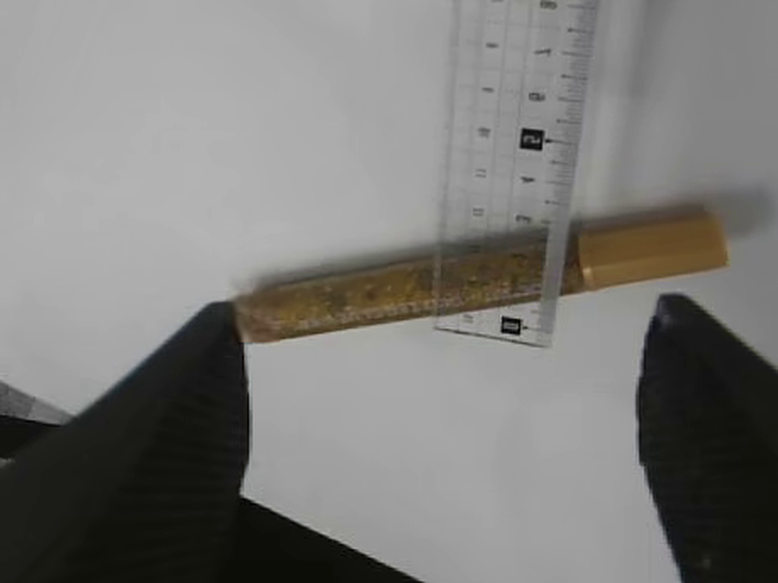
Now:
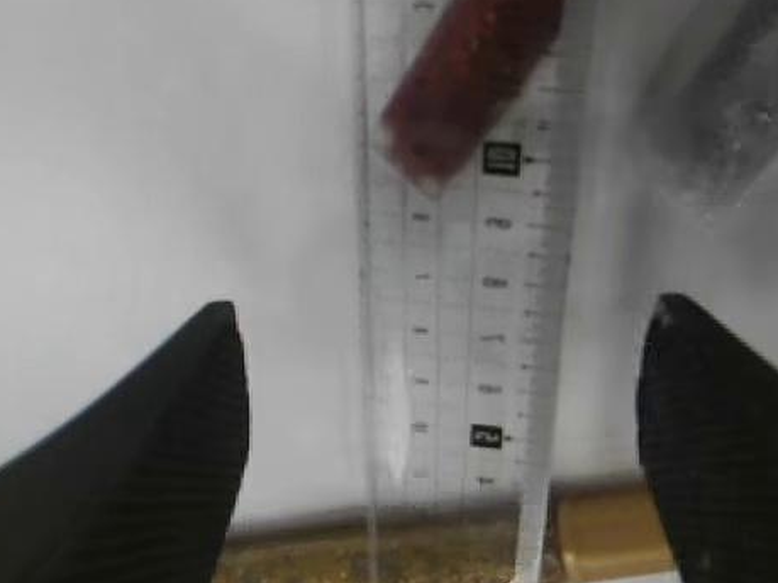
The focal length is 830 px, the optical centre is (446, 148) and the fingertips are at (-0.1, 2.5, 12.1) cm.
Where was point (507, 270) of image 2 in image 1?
out of view
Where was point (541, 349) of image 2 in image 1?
[578, 61]
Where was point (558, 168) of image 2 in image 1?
out of view
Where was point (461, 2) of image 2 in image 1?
out of view
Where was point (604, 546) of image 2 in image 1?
[614, 259]
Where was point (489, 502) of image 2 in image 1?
[529, 205]
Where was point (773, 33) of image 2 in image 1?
out of view
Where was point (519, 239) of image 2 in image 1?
out of view
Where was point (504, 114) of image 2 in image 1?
out of view
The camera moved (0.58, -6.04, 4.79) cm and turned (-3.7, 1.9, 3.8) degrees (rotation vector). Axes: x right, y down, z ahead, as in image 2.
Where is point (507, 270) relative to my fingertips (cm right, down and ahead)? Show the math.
Same point in image 1: out of view, so can't triangulate
Estimated depth ≈ 11.7 cm
Right of the camera = (x − centre x) × depth / focal length = (507 − 446) × 11.7 / 830 = 0.9 cm
Down from the camera = (y − centre y) × depth / focal length = (270 − 148) × 11.7 / 830 = 1.7 cm
Offset = (right, down, depth) − fingertips = (0.9, 1.7, 11.7) − (-0.1, 2.5, 12.1) = (1.0, -0.8, -0.4) cm
Between the fingers? yes
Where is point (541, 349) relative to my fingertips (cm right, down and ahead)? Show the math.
Same point in image 1: (578, 61)
Lens distortion: small
Without the rotation = (578, 61) rotated by (3.7, -1.9, -3.8) degrees = (543, -1)
Parallax in y = -1 − 349 = -350 px
Pixels from centre = -1 − 148 = -149 px
Depth = (focal length × move down − pixels from centre × move ahead) / parallax = (830 × (-6.04) − (-149) × 4.79) / (-350) = (-5013.2 − (-713.71)) / (-350) = -4299.49 / (-350) = 12.3 cm
Right of the camera = (x − centre x) × depth / focal length = (541 − 446) × 12.3 / 830 = 1.4 cm
Down from the camera = (y − centre y) × depth / focal length = (349 − 148) × 12.3 / 830 = 3.0 cm
Offset = (right, down, depth) − fingertips = (1.4, 3.0, 12.3) − (-0.1, 2.5, 12.1) = (1.5, 0.5, 0.2) cm
Between the fingers? yes
